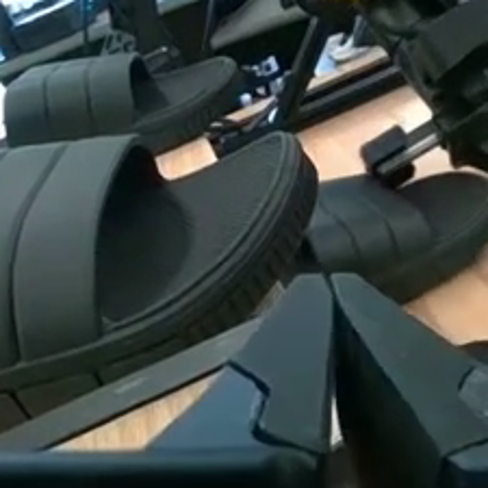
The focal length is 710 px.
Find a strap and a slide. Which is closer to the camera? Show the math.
Strap: pixel (68, 100), depth ≈ 37.9 cm
Slide: pixel (59, 265), depth ≈ 19.4 cm
Depths: 19.4 < 37.9
Closer to the camera: slide
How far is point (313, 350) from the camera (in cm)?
7.8
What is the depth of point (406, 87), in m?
0.779
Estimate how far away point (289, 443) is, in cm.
5.8
